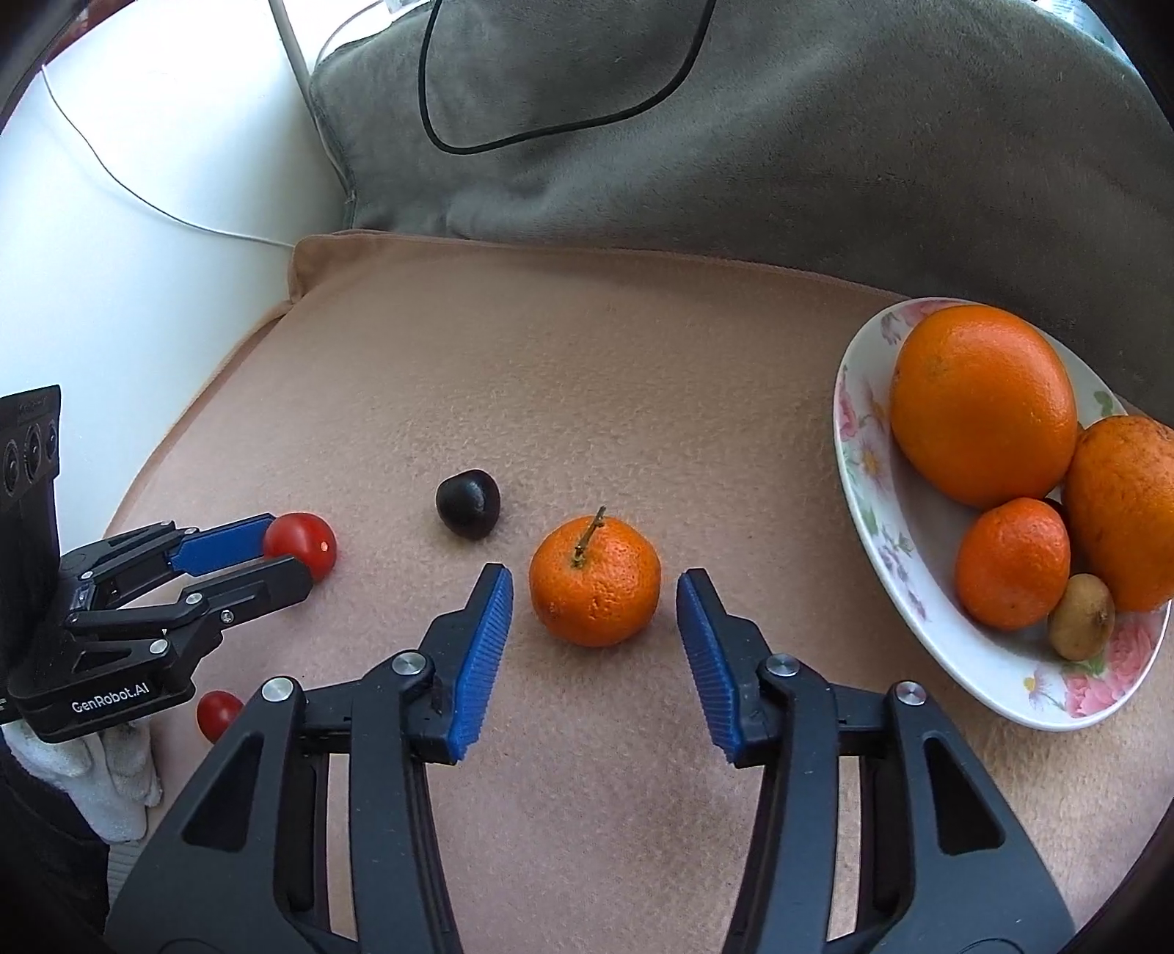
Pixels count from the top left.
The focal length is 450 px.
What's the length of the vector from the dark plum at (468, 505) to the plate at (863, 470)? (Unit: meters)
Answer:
0.127m
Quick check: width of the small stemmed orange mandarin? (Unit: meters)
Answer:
0.036m
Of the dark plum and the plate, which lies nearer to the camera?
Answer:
the plate
